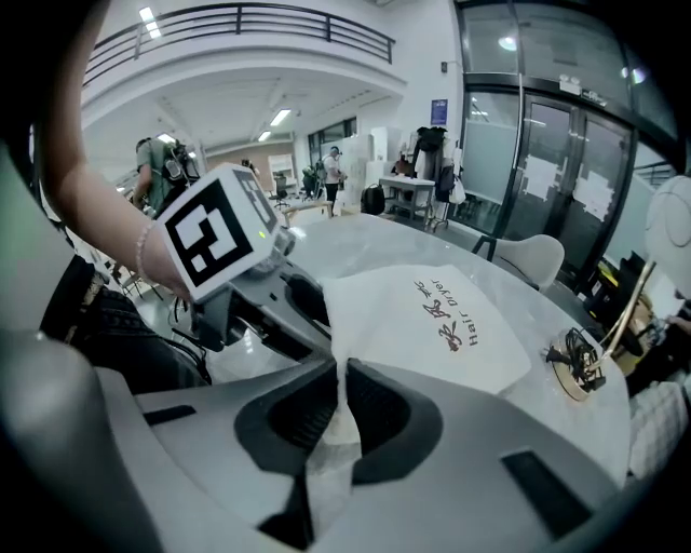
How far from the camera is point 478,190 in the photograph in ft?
6.642

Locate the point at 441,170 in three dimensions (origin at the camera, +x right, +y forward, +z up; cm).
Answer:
(139.9, 189.4, 161.4)

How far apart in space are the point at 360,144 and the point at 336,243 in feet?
11.480

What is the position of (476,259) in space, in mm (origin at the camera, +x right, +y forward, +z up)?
(390, 403, 64)

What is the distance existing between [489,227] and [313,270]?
3160mm

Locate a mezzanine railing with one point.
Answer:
(247, 21)

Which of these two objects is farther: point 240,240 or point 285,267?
point 285,267

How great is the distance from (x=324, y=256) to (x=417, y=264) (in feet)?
0.794

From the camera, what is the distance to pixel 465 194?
90.05 inches

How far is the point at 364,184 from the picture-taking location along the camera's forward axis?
3.122 m

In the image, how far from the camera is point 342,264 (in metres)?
0.398

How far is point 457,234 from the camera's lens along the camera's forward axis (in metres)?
2.314

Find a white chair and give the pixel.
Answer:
(529, 260)

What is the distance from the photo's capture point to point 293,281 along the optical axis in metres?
0.173

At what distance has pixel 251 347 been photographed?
0.751ft

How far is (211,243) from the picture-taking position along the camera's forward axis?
3.21 inches

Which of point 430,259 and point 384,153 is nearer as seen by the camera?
point 430,259

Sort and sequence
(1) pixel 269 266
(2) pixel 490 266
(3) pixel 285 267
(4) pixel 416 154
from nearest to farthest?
(1) pixel 269 266
(3) pixel 285 267
(2) pixel 490 266
(4) pixel 416 154

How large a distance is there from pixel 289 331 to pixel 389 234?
492 mm
